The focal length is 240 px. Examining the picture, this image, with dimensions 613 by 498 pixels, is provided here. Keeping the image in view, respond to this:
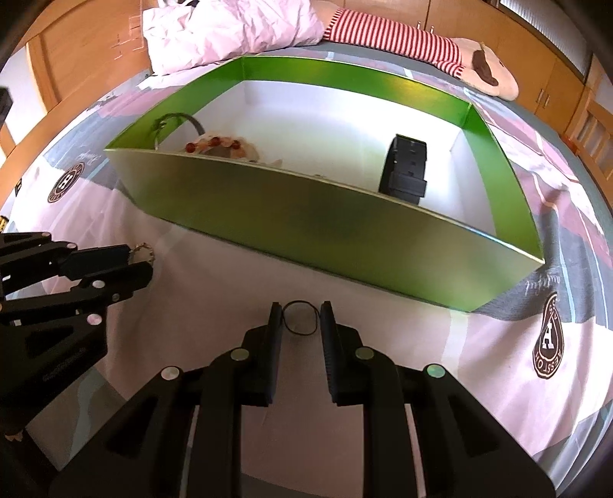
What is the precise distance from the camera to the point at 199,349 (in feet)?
0.386

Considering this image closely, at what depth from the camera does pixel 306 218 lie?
107mm

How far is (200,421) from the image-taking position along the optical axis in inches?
1.82

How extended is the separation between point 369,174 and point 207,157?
14.6 centimetres

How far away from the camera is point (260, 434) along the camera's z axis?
0.311 ft

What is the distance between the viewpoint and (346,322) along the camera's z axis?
12.9 centimetres

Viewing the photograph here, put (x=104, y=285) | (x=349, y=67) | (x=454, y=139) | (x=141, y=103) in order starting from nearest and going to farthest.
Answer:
1. (x=104, y=285)
2. (x=349, y=67)
3. (x=454, y=139)
4. (x=141, y=103)

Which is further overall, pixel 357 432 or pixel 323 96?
pixel 323 96

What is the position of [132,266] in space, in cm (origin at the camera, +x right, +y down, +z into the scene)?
(-10.2, 1.0, 11.5)

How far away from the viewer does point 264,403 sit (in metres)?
0.065

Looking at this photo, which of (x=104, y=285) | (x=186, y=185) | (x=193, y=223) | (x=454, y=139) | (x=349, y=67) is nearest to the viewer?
(x=104, y=285)

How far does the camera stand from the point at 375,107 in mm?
219

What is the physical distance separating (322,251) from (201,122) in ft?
0.620

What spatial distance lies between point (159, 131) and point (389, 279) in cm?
20.8

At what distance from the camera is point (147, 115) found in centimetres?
13.3

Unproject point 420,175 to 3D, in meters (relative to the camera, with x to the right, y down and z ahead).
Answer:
(0.066, -0.042, 0.115)

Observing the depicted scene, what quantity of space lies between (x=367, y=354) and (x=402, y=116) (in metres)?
0.249

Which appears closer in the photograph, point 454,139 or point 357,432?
point 357,432

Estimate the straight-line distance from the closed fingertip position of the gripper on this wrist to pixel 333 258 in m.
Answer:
0.036

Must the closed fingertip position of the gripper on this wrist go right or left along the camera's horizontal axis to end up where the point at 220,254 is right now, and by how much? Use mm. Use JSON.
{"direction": "left", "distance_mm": 55}

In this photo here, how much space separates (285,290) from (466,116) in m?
0.258

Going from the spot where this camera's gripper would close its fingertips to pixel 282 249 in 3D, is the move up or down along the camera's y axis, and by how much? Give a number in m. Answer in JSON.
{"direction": "up", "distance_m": 0.037}

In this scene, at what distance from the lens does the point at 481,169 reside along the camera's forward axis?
0.150m

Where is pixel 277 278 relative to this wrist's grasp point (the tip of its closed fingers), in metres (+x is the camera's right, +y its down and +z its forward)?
(-0.016, -0.019, 0.014)

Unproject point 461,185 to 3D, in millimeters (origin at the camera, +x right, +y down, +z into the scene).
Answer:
(158, -64, 190)

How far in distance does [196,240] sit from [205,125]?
0.452 feet

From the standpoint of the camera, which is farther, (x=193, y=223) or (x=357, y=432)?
(x=193, y=223)
